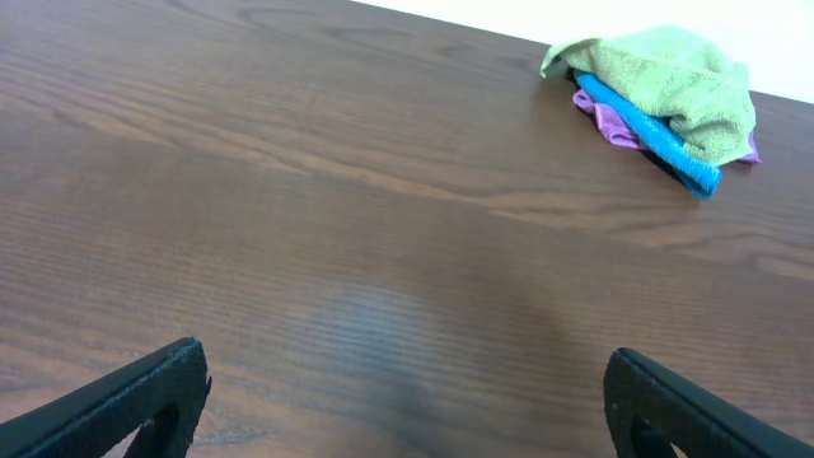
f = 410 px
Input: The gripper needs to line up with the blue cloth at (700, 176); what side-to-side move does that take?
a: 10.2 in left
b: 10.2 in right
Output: b: 10.2 in right
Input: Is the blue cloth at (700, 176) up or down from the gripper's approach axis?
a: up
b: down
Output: b: down
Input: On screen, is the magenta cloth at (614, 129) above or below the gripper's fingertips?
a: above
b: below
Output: a: above
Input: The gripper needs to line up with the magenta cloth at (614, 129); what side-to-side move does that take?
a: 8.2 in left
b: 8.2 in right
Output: b: 8.2 in right
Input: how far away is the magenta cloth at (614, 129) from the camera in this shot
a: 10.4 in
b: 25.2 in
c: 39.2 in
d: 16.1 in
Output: d: 16.1 in
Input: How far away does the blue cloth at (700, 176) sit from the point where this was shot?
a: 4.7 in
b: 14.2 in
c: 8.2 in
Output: b: 14.2 in
